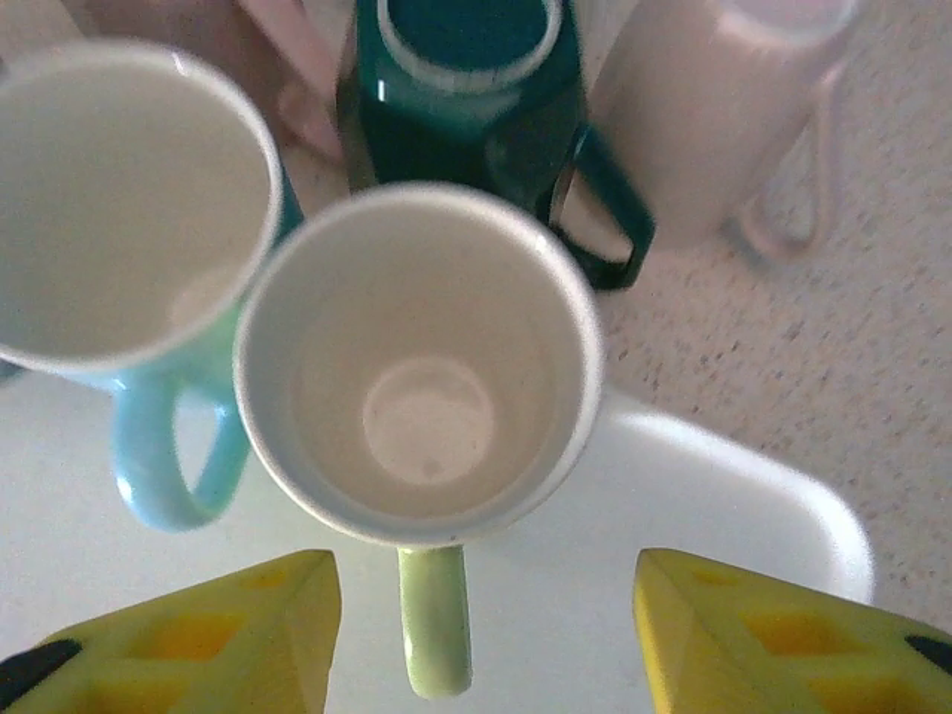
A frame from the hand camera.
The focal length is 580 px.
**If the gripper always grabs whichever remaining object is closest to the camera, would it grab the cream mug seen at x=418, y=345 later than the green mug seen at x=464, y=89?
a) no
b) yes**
b

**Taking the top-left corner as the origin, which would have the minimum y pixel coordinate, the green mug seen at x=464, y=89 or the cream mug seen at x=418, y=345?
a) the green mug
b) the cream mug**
a

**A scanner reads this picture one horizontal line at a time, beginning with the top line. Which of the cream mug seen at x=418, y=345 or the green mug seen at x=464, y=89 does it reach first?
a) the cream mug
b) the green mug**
b

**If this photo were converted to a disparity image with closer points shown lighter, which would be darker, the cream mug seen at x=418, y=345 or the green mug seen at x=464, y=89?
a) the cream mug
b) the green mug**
a

